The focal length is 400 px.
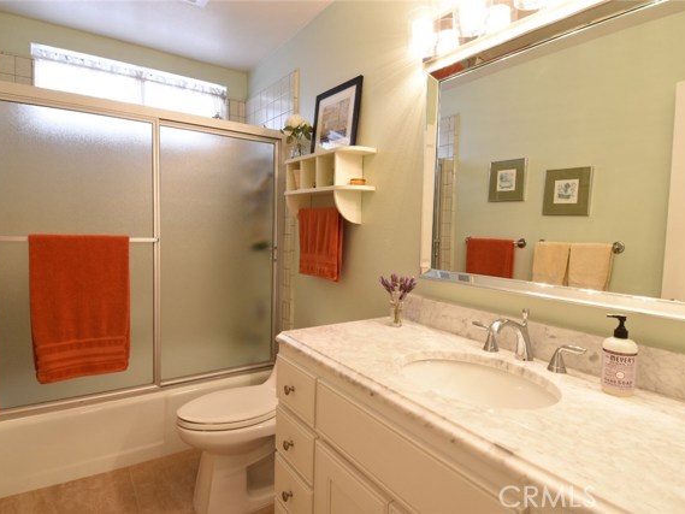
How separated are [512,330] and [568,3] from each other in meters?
0.91

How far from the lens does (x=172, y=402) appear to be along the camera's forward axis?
220 centimetres

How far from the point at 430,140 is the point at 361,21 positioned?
0.77m

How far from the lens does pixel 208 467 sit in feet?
5.56

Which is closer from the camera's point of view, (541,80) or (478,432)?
(478,432)

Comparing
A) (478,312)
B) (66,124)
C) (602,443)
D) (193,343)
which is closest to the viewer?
(602,443)

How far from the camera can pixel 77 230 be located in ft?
6.43

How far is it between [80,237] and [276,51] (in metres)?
1.65

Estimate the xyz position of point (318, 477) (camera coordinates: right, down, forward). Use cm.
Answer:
(-6, 59, 106)

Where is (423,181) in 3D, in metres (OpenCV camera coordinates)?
(0.31, -0.29, 1.51)

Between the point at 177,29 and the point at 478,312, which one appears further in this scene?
the point at 177,29

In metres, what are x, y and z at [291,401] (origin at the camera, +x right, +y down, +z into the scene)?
(-0.15, 0.43, 1.19)

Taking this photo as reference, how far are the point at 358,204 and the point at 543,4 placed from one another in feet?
3.32

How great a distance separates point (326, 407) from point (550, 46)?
116 cm

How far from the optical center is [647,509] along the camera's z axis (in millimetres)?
479

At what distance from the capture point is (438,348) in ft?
3.83

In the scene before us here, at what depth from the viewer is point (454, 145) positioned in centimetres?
139

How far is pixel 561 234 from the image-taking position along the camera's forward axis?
106 cm

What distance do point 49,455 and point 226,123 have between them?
189cm

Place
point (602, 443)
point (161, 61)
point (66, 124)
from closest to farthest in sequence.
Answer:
1. point (602, 443)
2. point (66, 124)
3. point (161, 61)

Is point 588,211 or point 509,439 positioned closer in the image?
point 509,439

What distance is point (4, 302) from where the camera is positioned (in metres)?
1.86

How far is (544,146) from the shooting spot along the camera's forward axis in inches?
43.6
